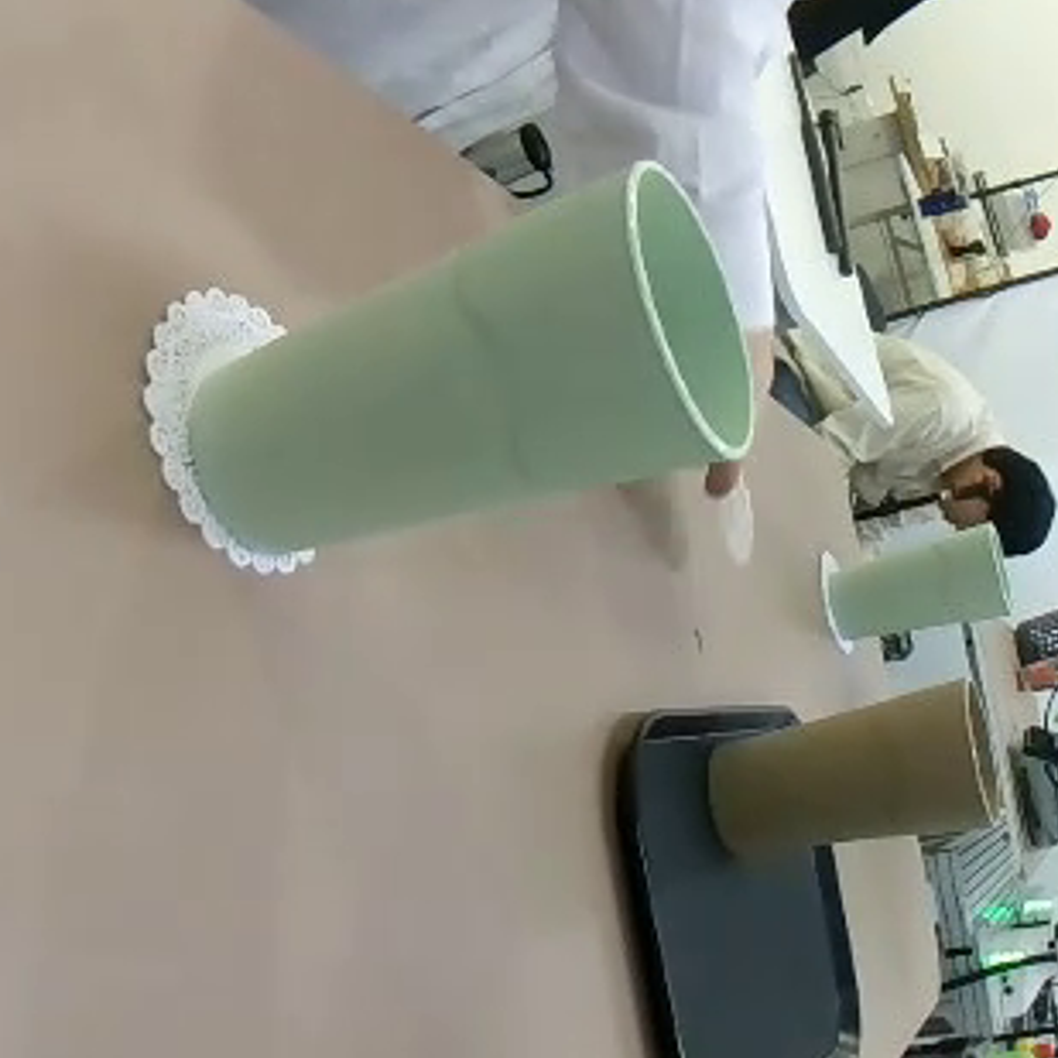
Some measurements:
Q1. If both were the same real size, which would look bigger in the photo: the mint cup at [570, 354] or the tan cup at [902, 765]?
A1. the mint cup

Q2. If the mint cup at [570, 354] and the tan cup at [902, 765] swapped places, would the mint cup at [570, 354] look smaller to the camera afterward?
A2. yes

Q3. In a horizontally flipped copy of this photo, which side of the tan cup at [902, 765] would the mint cup at [570, 354] be on: left or right?
A3. right

Q4. Were the wrist camera rolled upside down about its lens axis, would the mint cup at [570, 354] show up to the right or left of the tan cup at [902, 765]?
A4. right

